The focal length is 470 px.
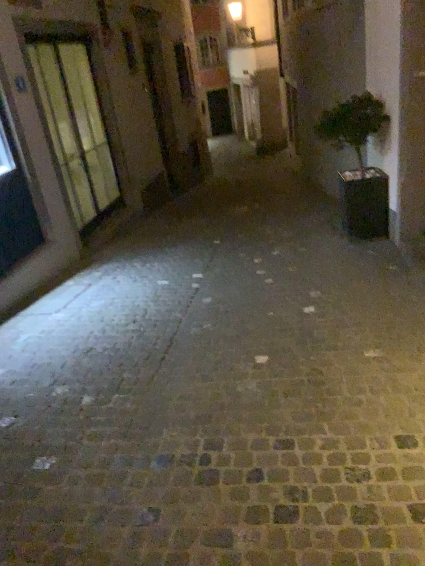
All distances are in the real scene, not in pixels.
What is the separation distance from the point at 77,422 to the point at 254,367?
43.0 inches

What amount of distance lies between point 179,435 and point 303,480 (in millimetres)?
695

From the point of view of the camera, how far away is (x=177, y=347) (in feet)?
11.2

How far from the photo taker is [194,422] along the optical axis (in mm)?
2494

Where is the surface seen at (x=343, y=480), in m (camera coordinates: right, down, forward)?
(0.54, 0.83, 1.94)

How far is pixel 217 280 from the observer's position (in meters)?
4.71

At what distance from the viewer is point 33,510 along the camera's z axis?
2033 millimetres

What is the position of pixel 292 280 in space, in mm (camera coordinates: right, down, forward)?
(743, 37, 4363)

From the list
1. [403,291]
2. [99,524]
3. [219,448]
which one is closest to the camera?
[99,524]

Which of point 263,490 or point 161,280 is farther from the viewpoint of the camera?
point 161,280

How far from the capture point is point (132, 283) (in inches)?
194

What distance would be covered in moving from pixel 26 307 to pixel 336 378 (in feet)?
10.4

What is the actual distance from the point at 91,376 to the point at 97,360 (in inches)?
8.6

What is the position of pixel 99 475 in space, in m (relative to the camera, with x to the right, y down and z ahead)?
(-0.52, 0.92, 2.20)

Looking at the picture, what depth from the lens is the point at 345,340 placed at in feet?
10.1

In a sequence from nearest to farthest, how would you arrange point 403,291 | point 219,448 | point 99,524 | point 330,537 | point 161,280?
point 330,537, point 99,524, point 219,448, point 403,291, point 161,280

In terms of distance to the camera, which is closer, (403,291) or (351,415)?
(351,415)

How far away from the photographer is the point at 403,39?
162 inches

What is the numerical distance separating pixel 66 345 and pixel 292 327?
1.71 m

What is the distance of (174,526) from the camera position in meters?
1.85

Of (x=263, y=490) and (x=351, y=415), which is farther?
(x=351, y=415)

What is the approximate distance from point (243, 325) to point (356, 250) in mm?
1911

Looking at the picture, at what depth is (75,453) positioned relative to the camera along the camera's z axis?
7.79 ft
